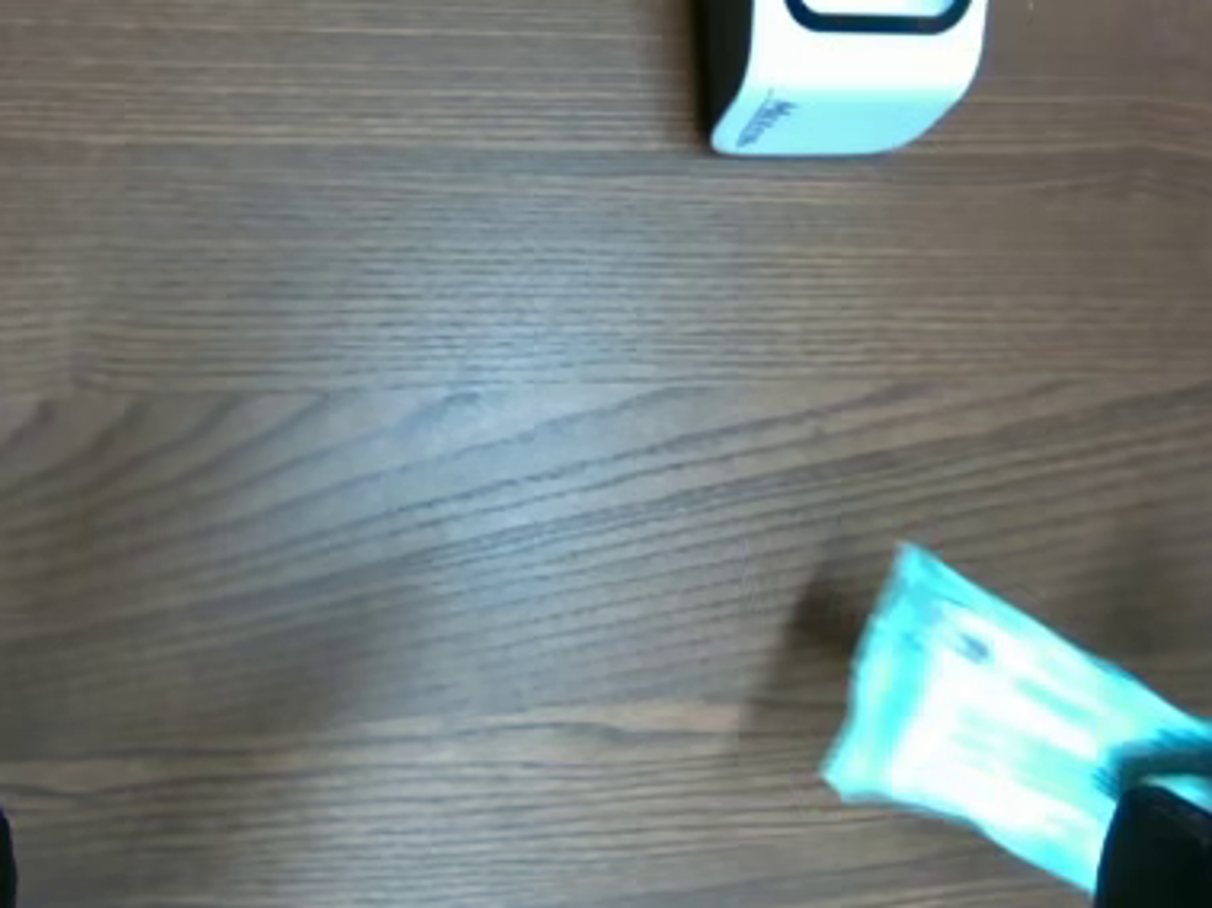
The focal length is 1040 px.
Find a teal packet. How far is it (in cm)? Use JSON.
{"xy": [999, 717], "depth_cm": 33.9}
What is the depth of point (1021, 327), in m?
0.438
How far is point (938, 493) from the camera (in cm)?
42.6
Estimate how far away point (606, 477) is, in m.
0.397
